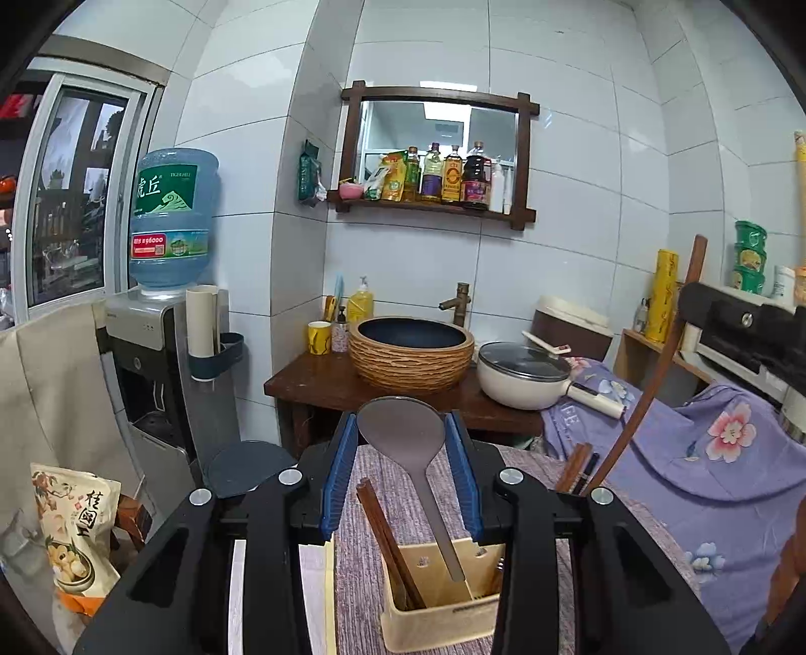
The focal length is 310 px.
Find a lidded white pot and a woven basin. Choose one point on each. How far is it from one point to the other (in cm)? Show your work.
Lidded white pot: at (524, 376), depth ~ 73.8 cm
Woven basin: at (411, 361), depth ~ 78.2 cm
Gap in the image plane ~ 29.0 cm
Depth gap = 78.2 - 73.8 = 4.4 cm
Straight-line distance = sqrt(gap in the image plane**2 + depth gap**2) = sqrt(29.0**2 + 4.4**2) = 29.3 cm
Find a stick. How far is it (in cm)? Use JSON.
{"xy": [652, 390], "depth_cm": 12.7}
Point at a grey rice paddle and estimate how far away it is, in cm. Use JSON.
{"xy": [403, 434], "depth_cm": 12.2}
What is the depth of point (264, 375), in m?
0.894
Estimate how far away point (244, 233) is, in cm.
77.7
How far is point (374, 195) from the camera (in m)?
1.006
